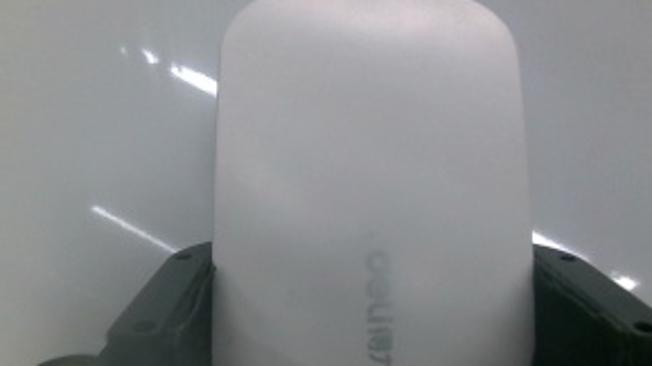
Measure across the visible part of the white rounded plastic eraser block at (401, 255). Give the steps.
Actual size ≈ 5.8 cm
Opposite edges: (215, 255), (531, 255)
Size in pixels = 531 − 215 = 316 px
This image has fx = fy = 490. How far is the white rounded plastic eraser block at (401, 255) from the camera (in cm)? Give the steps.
Depth = focal length × actual size / size in pixels = 490 × 5.8 / 316 = 9.0 cm
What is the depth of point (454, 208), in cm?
9.0
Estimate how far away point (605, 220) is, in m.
0.129
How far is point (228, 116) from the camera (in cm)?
9.2
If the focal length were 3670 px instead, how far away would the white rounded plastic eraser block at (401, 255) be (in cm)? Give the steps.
Depth = focal length × actual size / size in pixels = 3670 × 5.8 / 316 = 67.4 cm
